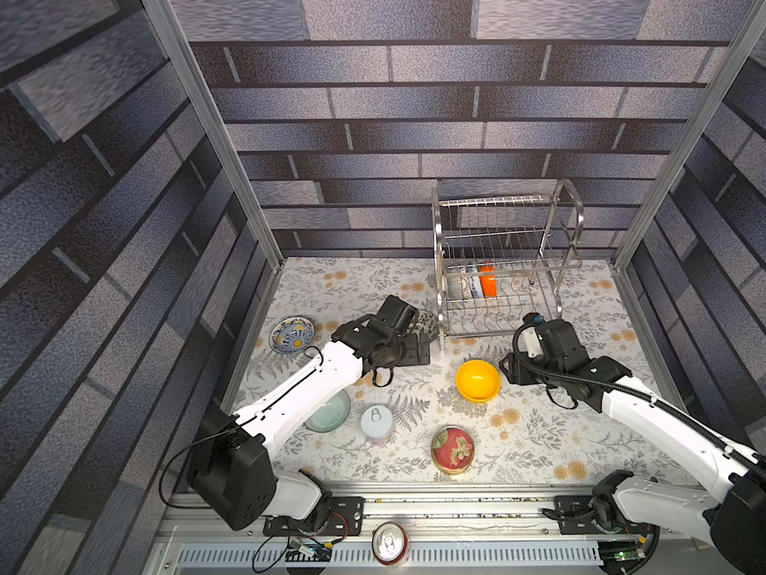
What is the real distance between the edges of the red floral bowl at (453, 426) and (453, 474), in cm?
9.9
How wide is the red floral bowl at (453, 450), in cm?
10.2
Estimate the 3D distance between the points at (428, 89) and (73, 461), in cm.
97.8
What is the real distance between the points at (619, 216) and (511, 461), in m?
0.82
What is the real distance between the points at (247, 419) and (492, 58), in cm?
86.1
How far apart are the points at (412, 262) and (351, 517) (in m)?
0.76
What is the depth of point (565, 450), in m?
0.84
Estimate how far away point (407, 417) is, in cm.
89.4
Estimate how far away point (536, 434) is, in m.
0.87
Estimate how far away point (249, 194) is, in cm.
104.5
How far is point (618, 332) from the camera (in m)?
1.06
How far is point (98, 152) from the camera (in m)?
0.59
